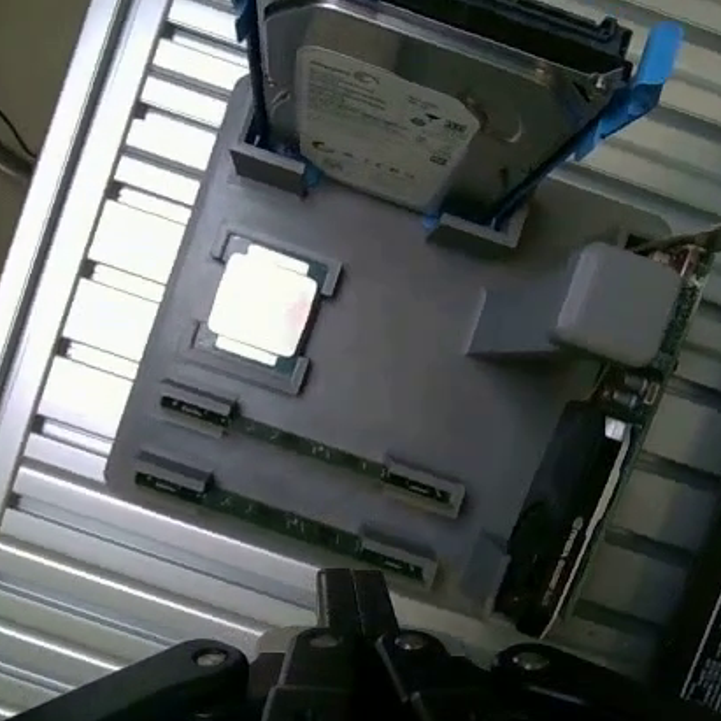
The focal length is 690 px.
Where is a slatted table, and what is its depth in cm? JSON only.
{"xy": [88, 493], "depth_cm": 33.7}
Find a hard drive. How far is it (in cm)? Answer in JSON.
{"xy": [411, 113], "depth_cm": 22.2}
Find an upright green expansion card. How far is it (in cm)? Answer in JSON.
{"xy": [595, 474], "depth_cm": 25.3}
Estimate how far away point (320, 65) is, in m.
0.211
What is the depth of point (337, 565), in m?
0.334
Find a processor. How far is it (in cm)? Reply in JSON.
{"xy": [264, 307], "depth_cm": 31.1}
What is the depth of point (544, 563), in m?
0.261
